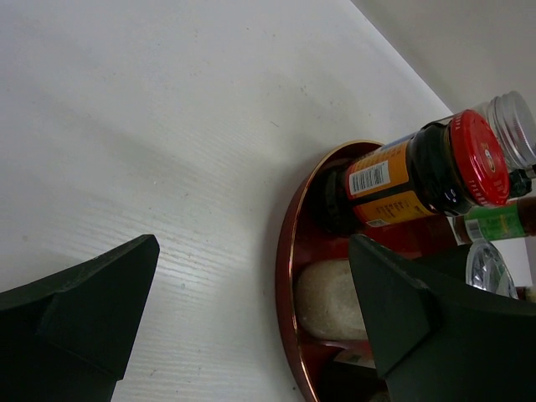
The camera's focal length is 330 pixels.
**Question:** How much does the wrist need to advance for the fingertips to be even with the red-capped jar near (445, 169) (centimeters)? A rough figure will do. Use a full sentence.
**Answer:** Measured along the approach axis, the fingertips are short of the red-capped jar near (445, 169) by 6 cm.

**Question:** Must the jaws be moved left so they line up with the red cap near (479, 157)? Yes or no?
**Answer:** No

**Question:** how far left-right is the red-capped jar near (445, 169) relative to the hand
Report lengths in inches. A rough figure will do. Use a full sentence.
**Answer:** The horizontal offset in the image from the tool tip to the red-capped jar near (445, 169) is 5 in to the right.

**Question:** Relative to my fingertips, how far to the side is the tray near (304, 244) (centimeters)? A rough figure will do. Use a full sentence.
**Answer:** The horizontal offset in the image from the tool tip to the tray near (304, 244) is 4 cm to the right.

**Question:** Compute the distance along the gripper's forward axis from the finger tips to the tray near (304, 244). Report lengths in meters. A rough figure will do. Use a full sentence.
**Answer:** The gripper's remaining advance to be level with the tray near (304, 244) is 0.07 m.

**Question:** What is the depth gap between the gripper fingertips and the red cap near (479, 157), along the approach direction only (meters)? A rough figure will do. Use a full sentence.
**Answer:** Only counting the approach direction, the red cap near (479, 157) is forward of the fingertip plane by 0.06 m.

